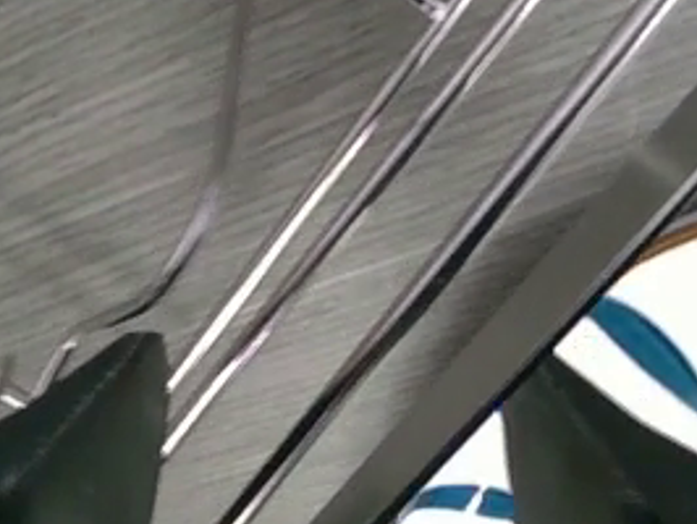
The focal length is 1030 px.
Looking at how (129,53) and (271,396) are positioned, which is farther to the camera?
(271,396)

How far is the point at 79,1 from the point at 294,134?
48mm

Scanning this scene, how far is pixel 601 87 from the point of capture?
0.614ft

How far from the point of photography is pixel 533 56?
18.6cm

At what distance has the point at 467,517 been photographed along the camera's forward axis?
0.724 feet

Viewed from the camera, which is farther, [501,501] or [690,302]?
[501,501]

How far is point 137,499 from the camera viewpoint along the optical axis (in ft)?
0.433

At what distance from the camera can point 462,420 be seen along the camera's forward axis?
0.200m

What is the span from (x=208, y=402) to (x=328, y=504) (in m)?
0.035

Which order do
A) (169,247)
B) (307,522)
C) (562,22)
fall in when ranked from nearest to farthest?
(562,22) < (169,247) < (307,522)

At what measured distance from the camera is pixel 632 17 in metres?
0.181

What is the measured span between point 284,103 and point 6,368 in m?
0.091

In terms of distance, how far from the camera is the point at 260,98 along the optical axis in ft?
0.643

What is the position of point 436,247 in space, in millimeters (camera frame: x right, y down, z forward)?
(17, -3, 205)

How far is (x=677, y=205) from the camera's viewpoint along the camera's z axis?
18.2 cm

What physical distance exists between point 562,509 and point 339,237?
4.12 inches

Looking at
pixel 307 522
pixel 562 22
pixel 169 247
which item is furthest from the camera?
pixel 307 522

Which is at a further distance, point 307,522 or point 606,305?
point 307,522

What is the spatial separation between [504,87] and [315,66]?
3.5 cm

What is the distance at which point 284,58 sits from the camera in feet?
0.630

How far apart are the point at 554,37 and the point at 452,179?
1.30 inches

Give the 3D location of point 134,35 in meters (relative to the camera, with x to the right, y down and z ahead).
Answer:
(-0.040, -0.043, 0.193)

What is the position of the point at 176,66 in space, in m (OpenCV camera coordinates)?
(-0.033, -0.037, 0.195)
